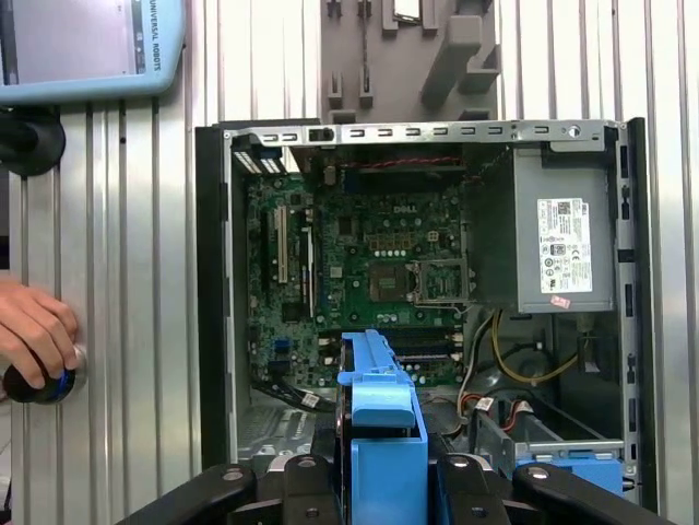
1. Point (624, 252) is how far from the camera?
Point (624, 252) sits about 345 millimetres away.
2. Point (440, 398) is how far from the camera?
Point (440, 398) sits about 495 millimetres away.
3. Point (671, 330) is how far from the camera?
Point (671, 330) sits about 513 millimetres away.
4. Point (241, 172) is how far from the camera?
Point (241, 172) sits about 470 millimetres away.
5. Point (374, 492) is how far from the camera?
Point (374, 492) sits about 118 millimetres away.
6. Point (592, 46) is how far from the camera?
Point (592, 46) sits about 520 millimetres away.
